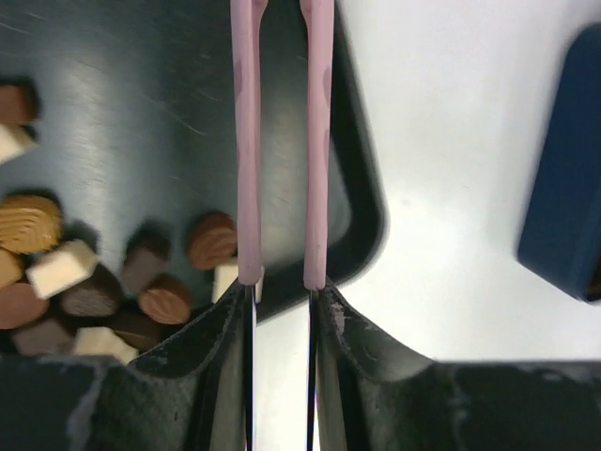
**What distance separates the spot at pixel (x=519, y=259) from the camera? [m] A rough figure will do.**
Around 0.33 m.

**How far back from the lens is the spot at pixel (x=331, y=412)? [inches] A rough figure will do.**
Around 3 in.

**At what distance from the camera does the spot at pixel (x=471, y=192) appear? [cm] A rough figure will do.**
Around 29 cm.

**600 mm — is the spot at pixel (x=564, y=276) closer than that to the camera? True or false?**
True.

